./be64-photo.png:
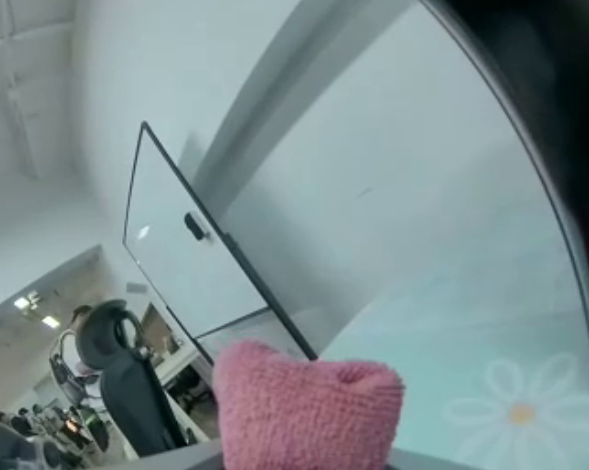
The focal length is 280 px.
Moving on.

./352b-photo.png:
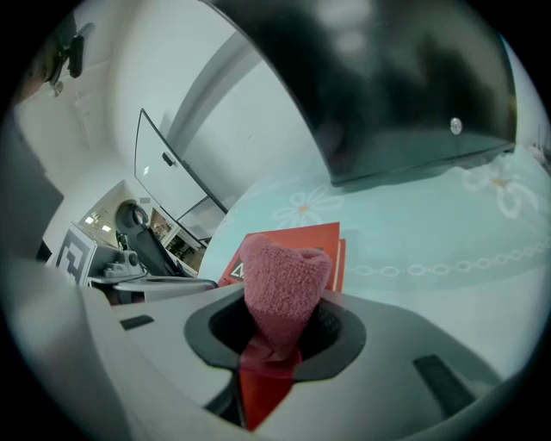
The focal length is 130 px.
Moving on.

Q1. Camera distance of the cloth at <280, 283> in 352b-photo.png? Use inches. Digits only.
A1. 2.4

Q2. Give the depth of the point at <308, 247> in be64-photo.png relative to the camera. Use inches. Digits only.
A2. 45.4

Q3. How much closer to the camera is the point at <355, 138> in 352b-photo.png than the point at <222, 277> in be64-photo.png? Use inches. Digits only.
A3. 37.5

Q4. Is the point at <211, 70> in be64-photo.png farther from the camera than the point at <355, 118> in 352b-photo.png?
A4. Yes.

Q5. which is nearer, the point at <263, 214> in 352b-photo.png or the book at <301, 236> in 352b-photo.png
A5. book at <301, 236> in 352b-photo.png

